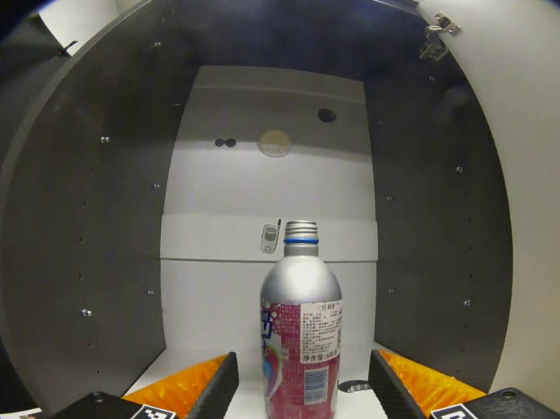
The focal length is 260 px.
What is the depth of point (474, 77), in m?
0.167
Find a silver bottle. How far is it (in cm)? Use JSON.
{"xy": [300, 328], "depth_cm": 15.3}
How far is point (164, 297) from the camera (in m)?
0.331
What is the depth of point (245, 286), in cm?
35.6
